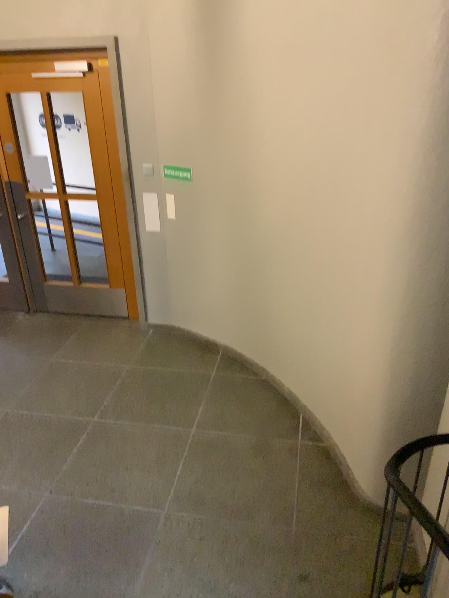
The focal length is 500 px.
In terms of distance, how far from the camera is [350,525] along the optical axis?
2676mm

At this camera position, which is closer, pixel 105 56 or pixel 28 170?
pixel 105 56

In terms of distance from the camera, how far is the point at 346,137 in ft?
8.18

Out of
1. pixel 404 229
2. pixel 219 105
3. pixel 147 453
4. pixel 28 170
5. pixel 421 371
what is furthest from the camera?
pixel 28 170

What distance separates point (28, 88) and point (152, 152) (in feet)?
3.94

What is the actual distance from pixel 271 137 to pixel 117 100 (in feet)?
4.71

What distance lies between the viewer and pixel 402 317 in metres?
2.29

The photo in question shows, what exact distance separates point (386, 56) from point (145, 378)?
285 centimetres

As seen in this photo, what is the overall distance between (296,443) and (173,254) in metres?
1.93

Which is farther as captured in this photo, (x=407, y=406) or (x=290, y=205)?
(x=290, y=205)

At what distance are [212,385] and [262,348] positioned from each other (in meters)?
0.48

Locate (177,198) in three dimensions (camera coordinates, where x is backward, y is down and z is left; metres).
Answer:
(-4.07, -0.77, 0.38)

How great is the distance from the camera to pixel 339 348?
293cm

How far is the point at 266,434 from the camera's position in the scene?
3354 millimetres

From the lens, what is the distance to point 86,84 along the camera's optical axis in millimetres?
4012

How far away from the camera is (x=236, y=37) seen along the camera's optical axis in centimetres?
317

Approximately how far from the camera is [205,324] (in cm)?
437

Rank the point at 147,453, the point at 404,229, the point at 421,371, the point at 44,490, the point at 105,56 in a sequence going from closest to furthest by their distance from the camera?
the point at 404,229 → the point at 421,371 → the point at 44,490 → the point at 147,453 → the point at 105,56

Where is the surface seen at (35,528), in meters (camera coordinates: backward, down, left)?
(-2.71, 1.29, 1.03)

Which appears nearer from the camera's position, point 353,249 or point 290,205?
point 353,249

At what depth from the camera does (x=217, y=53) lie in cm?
335

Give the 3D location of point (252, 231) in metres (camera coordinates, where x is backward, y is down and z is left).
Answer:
(-3.57, -0.44, -0.21)

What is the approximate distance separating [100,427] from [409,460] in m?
2.03
